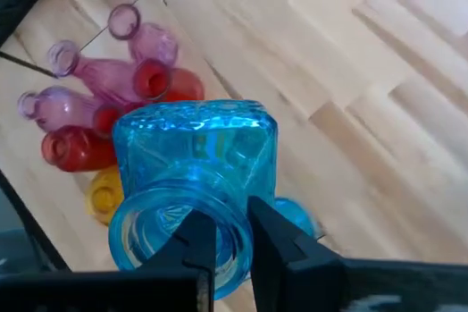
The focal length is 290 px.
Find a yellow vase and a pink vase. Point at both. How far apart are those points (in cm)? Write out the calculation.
Yellow vase: pixel (104, 195), depth ≈ 32.3 cm
Pink vase: pixel (153, 43), depth ≈ 34.8 cm
Gap in the image plane ≈ 18.6 cm
Depth gap = 34.8 − 32.3 = 2.5 cm
Total distance = √(gap in the image plane² + depth gap²) = √(18.6² + 2.5²) = 18.8 cm
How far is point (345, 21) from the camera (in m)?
0.384
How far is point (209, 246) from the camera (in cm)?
7.0
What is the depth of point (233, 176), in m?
0.112
